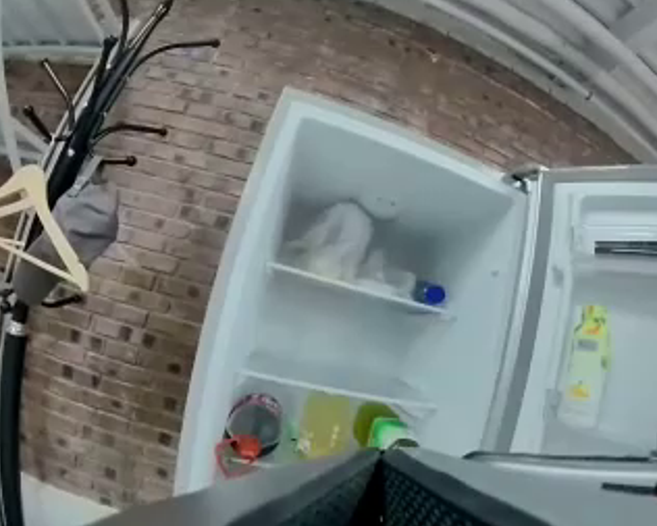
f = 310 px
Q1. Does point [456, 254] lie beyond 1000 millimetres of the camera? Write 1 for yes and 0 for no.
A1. 0

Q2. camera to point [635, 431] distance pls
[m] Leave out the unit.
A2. 0.253

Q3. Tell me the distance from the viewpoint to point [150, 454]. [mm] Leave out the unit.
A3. 869

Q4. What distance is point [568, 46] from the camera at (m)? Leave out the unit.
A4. 1.085

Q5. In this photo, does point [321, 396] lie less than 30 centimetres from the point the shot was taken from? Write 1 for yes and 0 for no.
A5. 0

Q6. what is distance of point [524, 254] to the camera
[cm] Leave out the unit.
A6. 47.3

